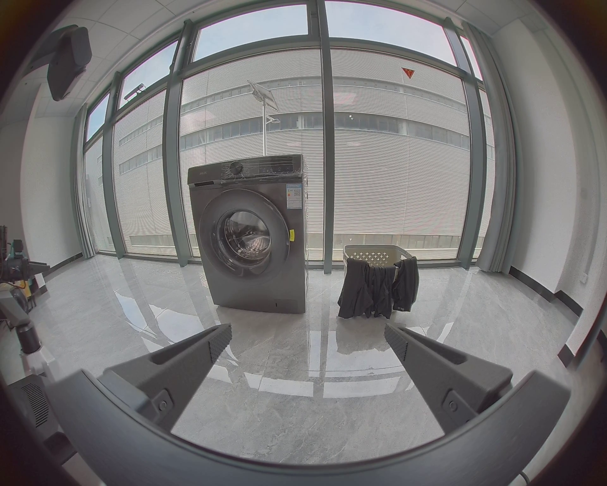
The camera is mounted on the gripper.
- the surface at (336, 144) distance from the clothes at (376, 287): 1.082 meters
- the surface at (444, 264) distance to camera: 1.342 meters
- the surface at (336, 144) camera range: 1.160 meters
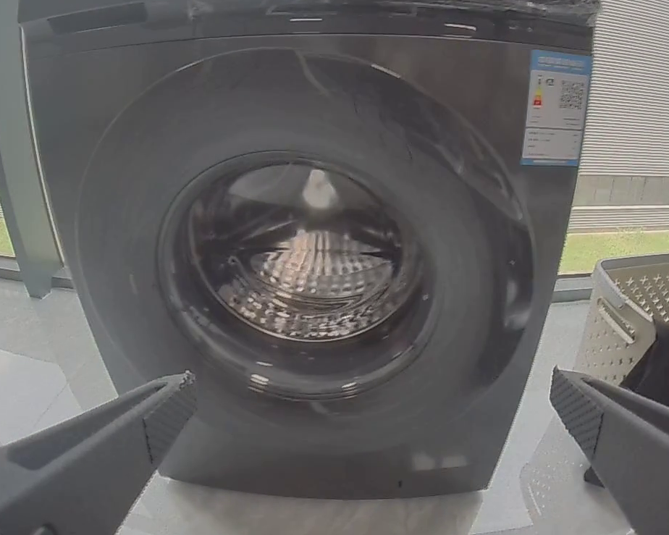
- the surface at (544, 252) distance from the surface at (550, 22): 0.233 meters
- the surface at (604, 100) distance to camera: 0.845 meters
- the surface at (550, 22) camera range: 0.248 meters
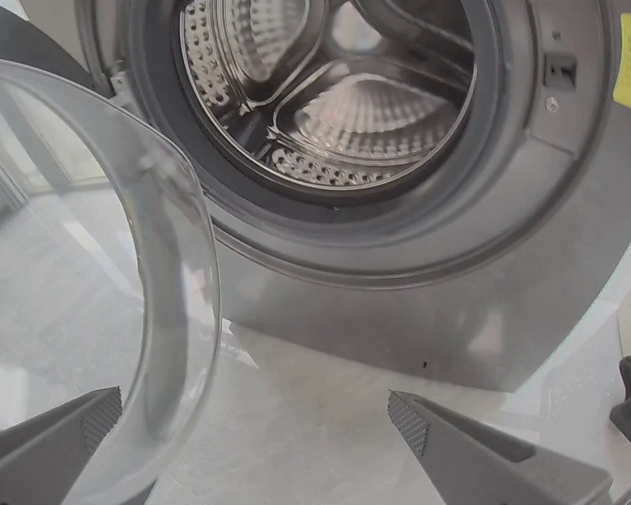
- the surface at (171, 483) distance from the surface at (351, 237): 0.518 meters
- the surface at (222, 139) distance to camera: 0.329 meters
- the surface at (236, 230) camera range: 0.332 meters
